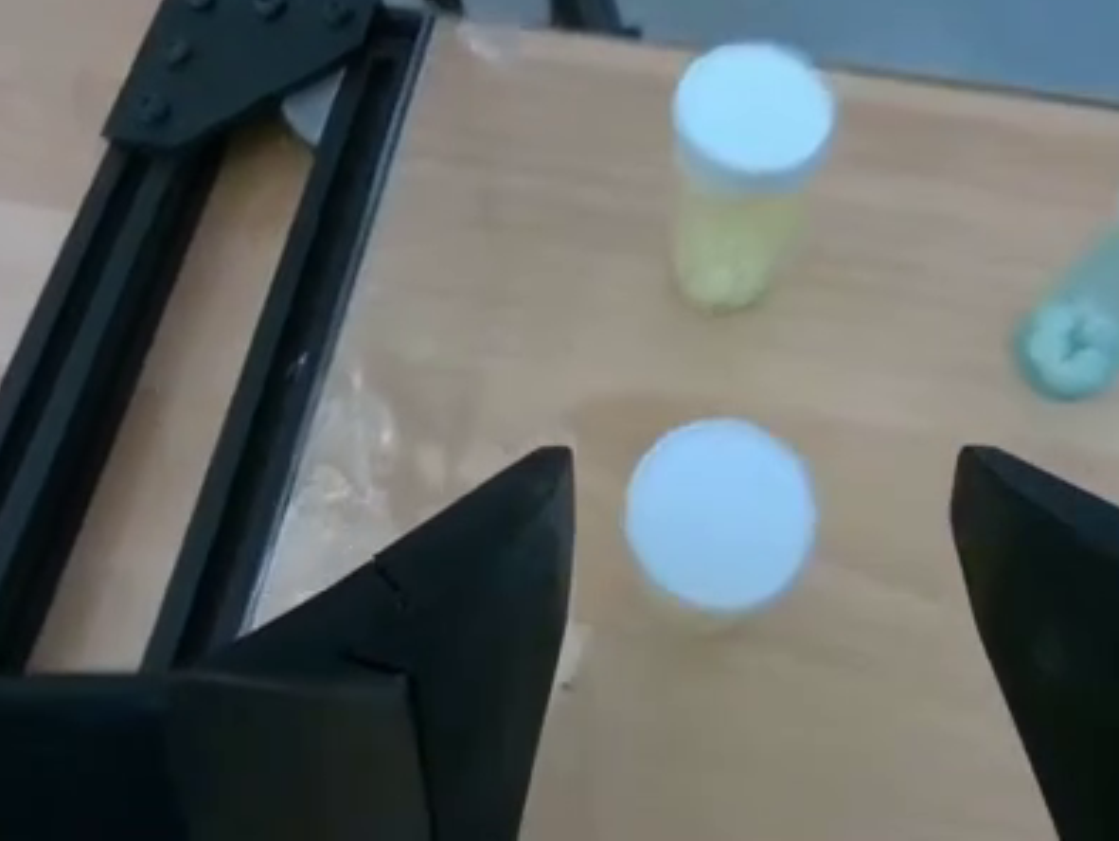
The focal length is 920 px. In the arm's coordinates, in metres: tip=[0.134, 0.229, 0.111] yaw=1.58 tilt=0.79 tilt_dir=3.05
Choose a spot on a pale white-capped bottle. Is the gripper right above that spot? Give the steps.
Pale white-capped bottle: at (719, 509)
Going straight down, the gripper lands at: (735, 534)
Gap right in the image ≈ -0.002 m
Gap up in the image ≈ 0.003 m
Image right, in the arm's axes = (cos(yaw), sin(yaw)) = (cos(1.58), sin(1.58)) = (-0.009, 1.000)
Image up, in the arm's axes = (-sin(yaw), cos(yaw)) = (-1.000, -0.009)
Move = gap right * image right + gap up * image up = -0.002 * (-0.009, 1.000) + 0.003 * (-1.000, -0.009) = (-0.003, -0.002) m
New position = tip + move = (0.134, 0.229) + (-0.003, -0.002) = (0.131, 0.227) m
Length of the move = sqrt((-0.003)^2 + (-0.002)^2) = 0.004 m
Lined up (within 0.02 m)? 0.004 < 0.02, so yes
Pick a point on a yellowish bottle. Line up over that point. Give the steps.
Yellowish bottle: at (748, 177)
Going straight down, the gripper lands at: (735, 534)
Gap right in the image ≈ 0.004 m
Gap up in the image ≈ 0.060 m
Image right, in the arm's axes = (cos(yaw), sin(yaw)) = (cos(1.58), sin(1.58)) = (-0.009, 1.000)
Image up, in the arm's axes = (-sin(yaw), cos(yaw)) = (-1.000, -0.009)
Move = gap right * image right + gap up * image up = 0.004 * (-0.009, 1.000) + 0.060 * (-1.000, -0.009) = (-0.060, 0.003) m
New position = tip + move = (0.134, 0.229) + (-0.060, 0.003) = (0.074, 0.232) m
Length of the move = sqrt((-0.060)^2 + 0.003^2) = 0.060 m
Lined up to begin with (within 0.02 m)? 0.060 >= 0.02, so no
